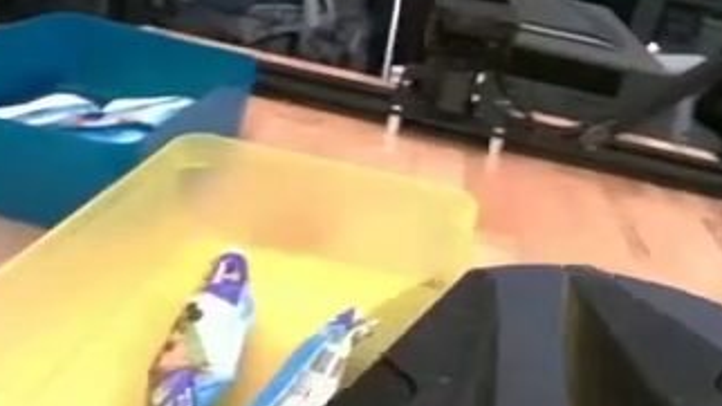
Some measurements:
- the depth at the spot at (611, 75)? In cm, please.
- 102.2 cm
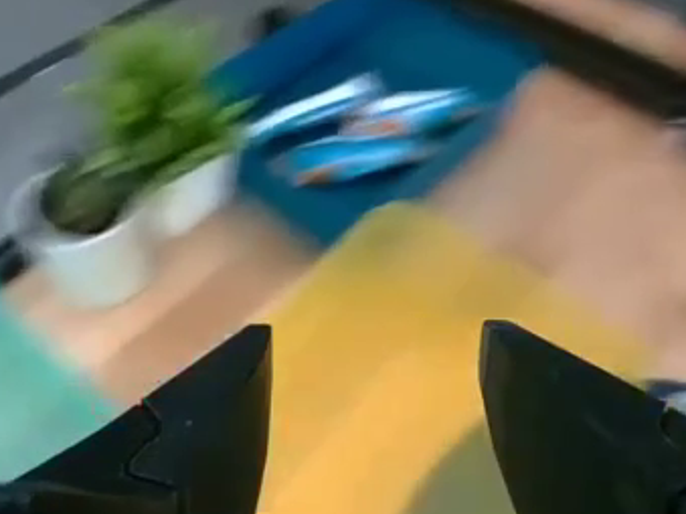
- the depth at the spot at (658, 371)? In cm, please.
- 46.5 cm
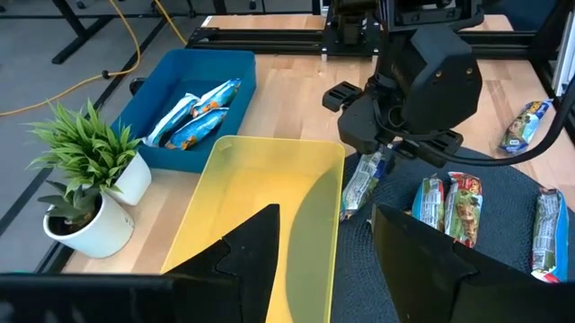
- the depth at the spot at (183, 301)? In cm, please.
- 3.7 cm
